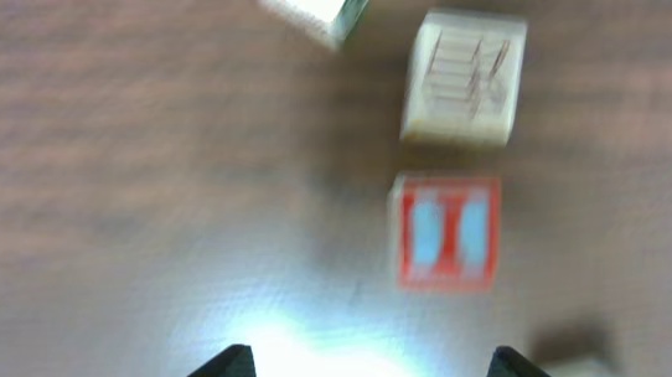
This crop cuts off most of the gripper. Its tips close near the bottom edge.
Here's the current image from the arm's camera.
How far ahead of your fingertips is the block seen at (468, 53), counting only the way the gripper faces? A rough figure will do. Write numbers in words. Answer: two inches
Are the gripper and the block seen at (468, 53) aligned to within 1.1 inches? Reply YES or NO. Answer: NO
